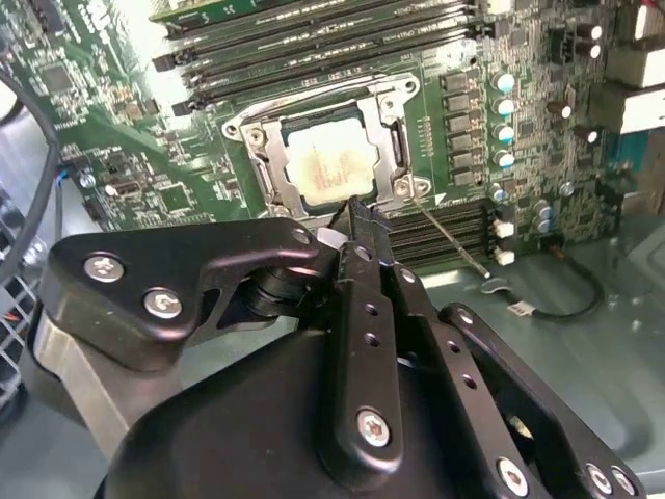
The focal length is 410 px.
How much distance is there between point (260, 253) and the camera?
0.10 metres

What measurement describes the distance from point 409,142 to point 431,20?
58 millimetres

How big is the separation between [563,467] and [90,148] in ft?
0.79

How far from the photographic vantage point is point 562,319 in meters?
0.21

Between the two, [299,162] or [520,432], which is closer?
[520,432]

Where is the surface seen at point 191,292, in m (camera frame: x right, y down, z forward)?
(-0.025, 0.008, 0.075)

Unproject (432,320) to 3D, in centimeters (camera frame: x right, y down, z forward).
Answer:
(2.5, 1.8, 10.0)

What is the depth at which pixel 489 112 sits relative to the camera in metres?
0.21

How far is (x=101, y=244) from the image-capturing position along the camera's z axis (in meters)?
0.07

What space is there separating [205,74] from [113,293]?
160 mm

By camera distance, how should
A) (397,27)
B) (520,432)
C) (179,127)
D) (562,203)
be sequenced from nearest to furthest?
(520,432)
(397,27)
(179,127)
(562,203)

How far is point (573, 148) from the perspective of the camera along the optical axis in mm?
224

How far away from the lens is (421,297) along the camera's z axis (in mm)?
117

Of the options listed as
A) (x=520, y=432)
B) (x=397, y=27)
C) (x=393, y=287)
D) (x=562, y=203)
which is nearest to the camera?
(x=520, y=432)

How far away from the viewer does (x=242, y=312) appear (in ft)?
0.34

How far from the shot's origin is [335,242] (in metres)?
0.13

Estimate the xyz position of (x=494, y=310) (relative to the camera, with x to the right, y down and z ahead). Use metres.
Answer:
(0.094, 0.036, 0.235)

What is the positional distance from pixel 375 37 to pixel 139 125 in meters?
0.13

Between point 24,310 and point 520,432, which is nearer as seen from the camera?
point 520,432

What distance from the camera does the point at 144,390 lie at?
66mm

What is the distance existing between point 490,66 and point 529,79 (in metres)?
0.02

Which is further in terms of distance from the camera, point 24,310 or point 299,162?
point 24,310

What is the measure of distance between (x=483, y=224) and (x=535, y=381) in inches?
6.01
